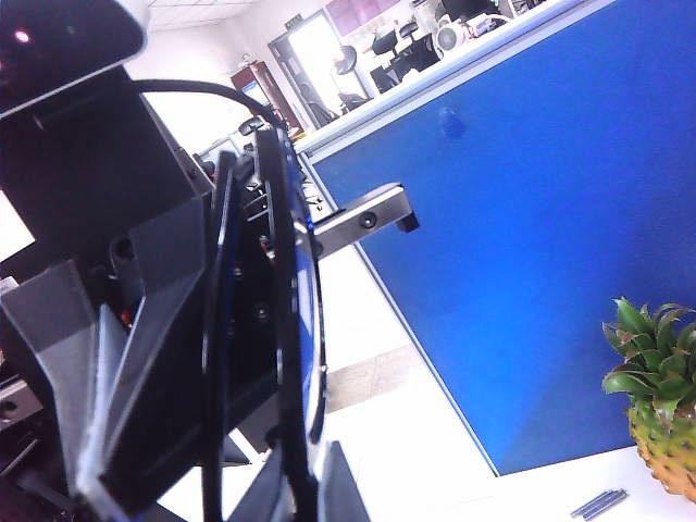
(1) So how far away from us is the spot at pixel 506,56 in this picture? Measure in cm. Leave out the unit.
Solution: 39.8
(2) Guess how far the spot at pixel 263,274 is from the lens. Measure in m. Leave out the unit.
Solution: 0.152
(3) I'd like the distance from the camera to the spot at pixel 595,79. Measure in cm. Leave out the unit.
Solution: 39.4
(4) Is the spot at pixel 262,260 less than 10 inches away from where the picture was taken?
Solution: Yep
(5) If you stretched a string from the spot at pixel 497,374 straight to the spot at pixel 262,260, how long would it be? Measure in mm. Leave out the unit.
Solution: 443
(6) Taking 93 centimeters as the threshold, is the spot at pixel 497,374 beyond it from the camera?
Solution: Nope
